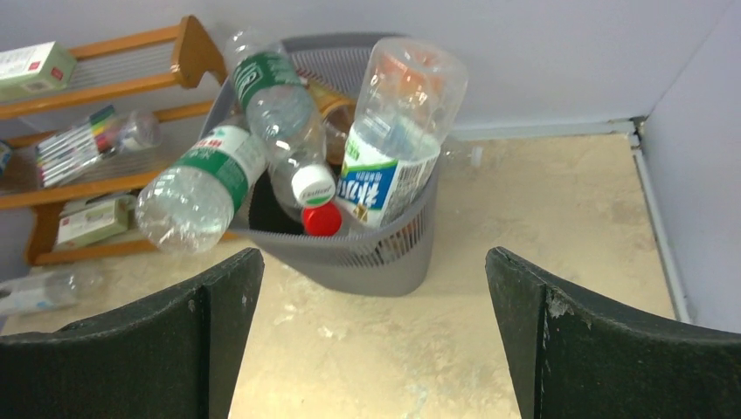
(1) If the picture were gradually cropped from its right side, which of the bottle at (189, 202) or the white cap at (312, 182) would survive longer?
Solution: the bottle
(2) If the bottle at (189, 202) is to end up where the white cap at (312, 182) is now, must it go left or right in the camera view?
Solution: right
